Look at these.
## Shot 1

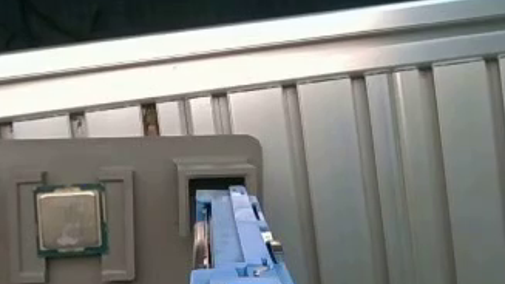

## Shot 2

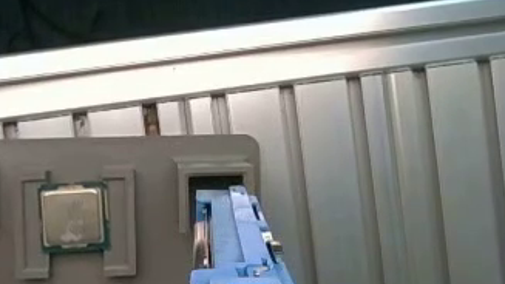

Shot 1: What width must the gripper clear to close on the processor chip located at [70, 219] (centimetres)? The physical width of the processor chip located at [70, 219] comes out to 3.6 centimetres.
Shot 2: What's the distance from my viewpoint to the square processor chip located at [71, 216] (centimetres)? The depth of the square processor chip located at [71, 216] is 33.0 centimetres.
